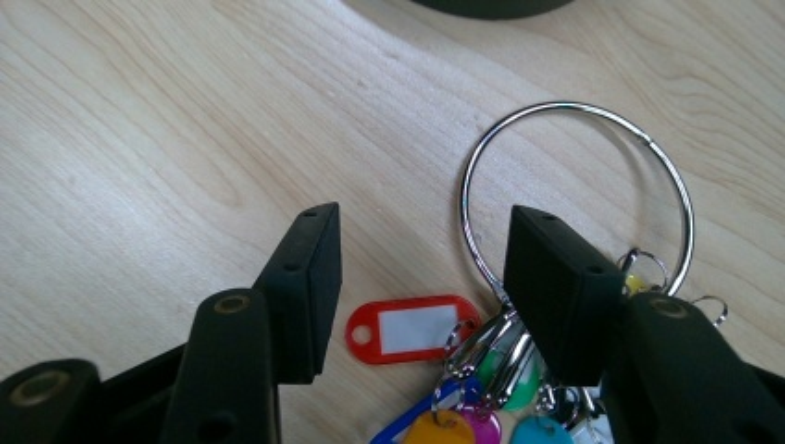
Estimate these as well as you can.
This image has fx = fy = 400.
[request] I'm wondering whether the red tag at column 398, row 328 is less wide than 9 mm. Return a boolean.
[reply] false
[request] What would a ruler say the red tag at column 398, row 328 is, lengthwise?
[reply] roughly 48 mm
